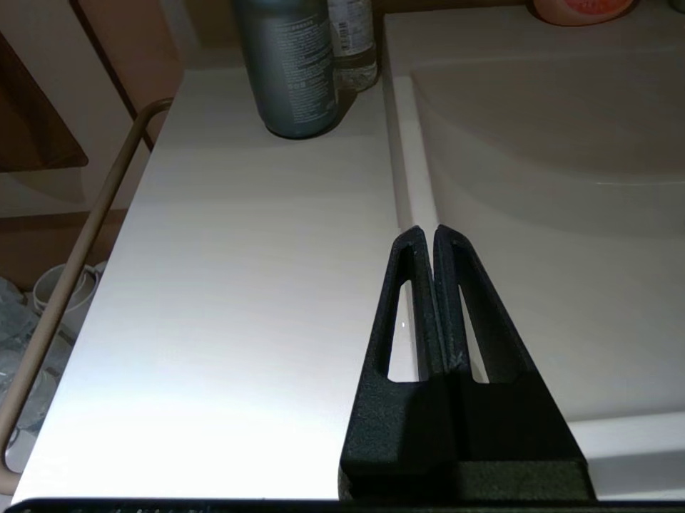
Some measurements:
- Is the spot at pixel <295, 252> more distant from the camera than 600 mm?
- no
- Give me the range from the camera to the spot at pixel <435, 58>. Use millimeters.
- approximately 415 mm
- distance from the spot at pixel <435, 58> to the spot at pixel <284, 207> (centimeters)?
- approximately 19.4 cm
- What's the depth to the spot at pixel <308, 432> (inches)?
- approximately 10.5 in
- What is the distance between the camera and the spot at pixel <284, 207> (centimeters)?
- approximately 38.8 cm
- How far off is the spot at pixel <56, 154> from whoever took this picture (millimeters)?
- approximately 635 mm
